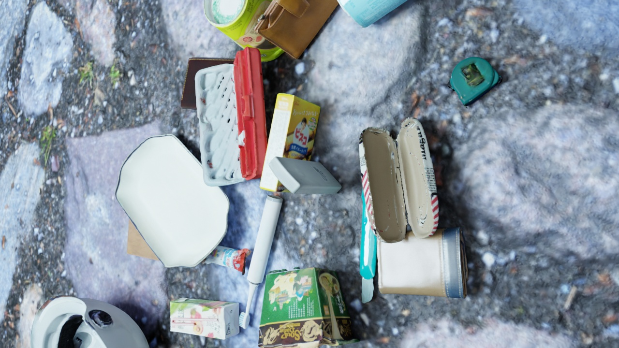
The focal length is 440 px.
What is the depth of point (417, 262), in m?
0.576
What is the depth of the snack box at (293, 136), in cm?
66.0
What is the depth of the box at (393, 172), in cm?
58.0
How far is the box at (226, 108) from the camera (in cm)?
70.7
